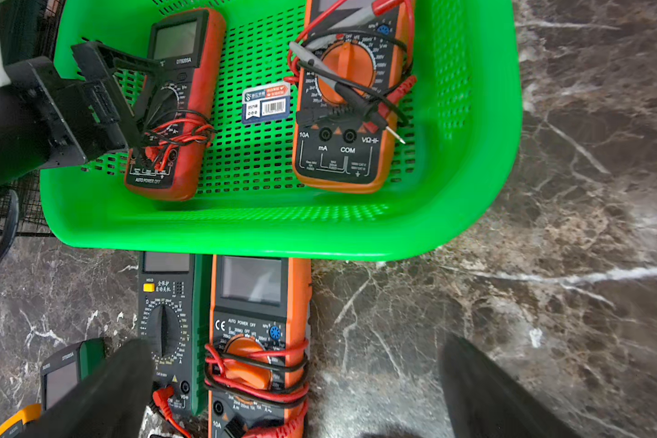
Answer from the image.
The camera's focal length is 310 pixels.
(1) If the robot kept only the right half of the image, would the green-cased meter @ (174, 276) still be visible?
Solution: no
(2) Turn this photo upside down. Is the gripper then to the right or left of the green-cased meter?
Solution: left
(3) For the orange multimeter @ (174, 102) to switch to the other side of the gripper, must it move left or right in the camera's view?
Solution: right
(4) For the orange multimeter to be deleted by the crop, which half of the frame should be trimmed off, left or right?
Solution: left
